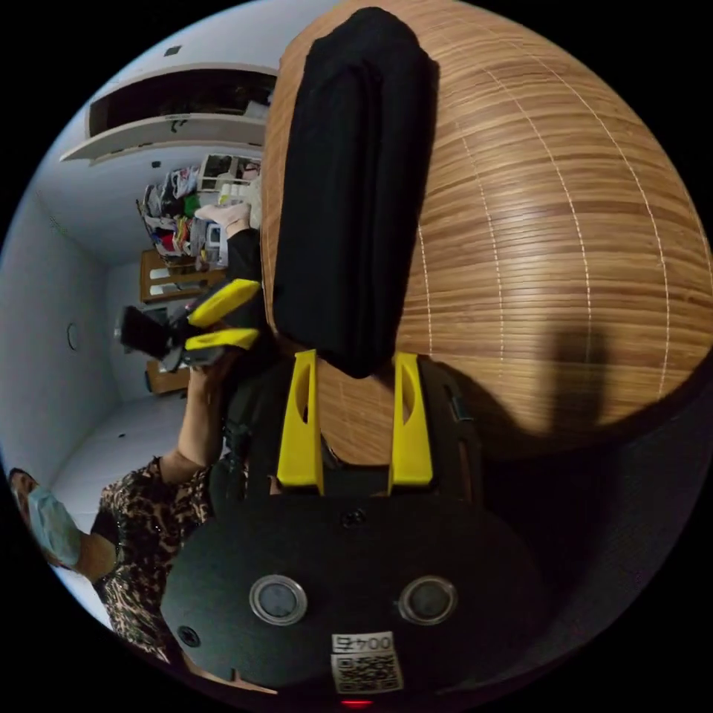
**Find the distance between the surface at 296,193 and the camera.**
Its depth is about 20.8 centimetres.

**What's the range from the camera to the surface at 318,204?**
That's 18.0 centimetres.

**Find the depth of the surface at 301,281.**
Estimated at 23.1 centimetres.

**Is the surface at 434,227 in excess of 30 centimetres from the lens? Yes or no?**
no

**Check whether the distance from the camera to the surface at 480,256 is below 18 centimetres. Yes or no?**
yes

